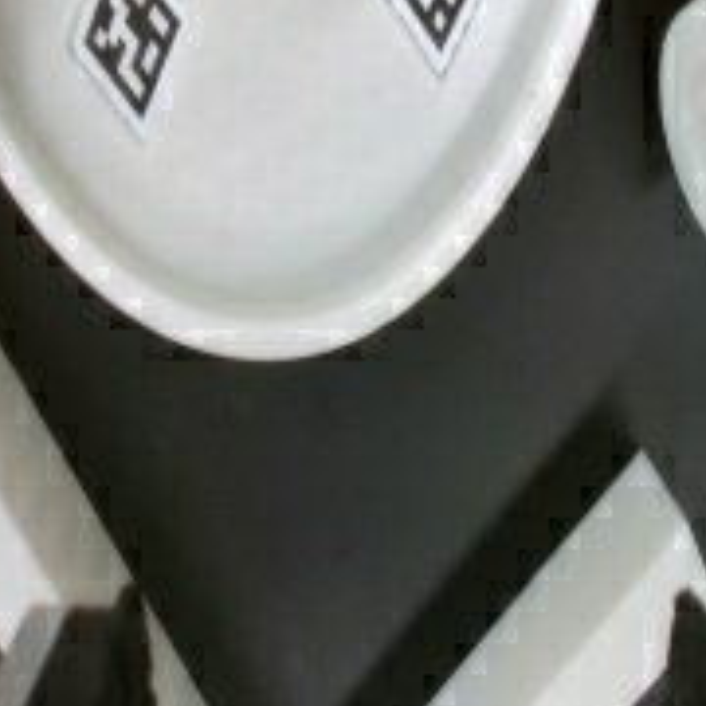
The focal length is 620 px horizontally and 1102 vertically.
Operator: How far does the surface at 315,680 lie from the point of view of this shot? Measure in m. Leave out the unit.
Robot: 0.220
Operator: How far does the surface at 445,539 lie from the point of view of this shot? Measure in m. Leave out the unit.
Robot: 0.210
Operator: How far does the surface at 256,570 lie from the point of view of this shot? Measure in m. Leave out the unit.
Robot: 0.212
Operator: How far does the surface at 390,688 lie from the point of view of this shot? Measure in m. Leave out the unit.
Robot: 0.221
